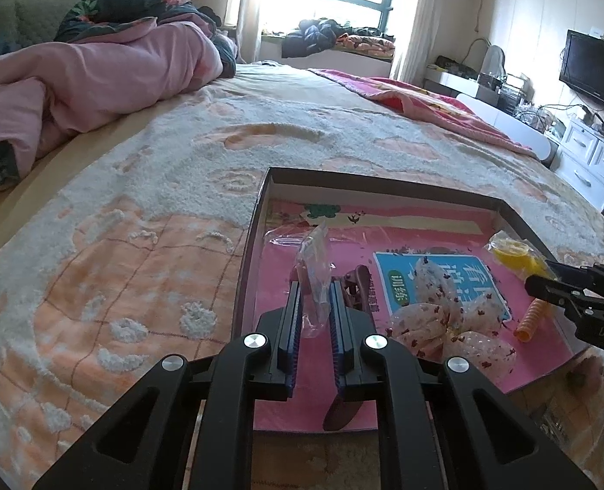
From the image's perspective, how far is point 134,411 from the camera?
0.047m

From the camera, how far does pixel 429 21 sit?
1791 millimetres

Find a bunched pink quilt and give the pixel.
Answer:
(77, 81)

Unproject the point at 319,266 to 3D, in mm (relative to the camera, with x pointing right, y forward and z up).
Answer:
(9, 135, -11)

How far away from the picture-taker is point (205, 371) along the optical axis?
71 mm

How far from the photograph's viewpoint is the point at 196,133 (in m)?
0.383

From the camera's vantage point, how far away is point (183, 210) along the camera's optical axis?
241mm

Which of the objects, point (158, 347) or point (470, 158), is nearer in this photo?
point (158, 347)

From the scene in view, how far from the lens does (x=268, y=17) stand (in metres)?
2.051

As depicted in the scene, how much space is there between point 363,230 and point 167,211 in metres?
0.192

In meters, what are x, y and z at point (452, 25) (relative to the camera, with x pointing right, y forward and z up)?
(1.663, 1.829, 2.424)

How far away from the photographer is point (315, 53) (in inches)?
84.40

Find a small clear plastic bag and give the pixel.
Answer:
(313, 254)

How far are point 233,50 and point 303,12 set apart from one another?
2.072m

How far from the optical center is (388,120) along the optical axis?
0.577m

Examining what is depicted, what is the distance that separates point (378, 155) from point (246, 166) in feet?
0.711

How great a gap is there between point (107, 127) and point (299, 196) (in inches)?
17.41

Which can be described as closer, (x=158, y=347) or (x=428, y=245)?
(x=158, y=347)

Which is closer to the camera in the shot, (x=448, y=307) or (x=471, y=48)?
(x=448, y=307)
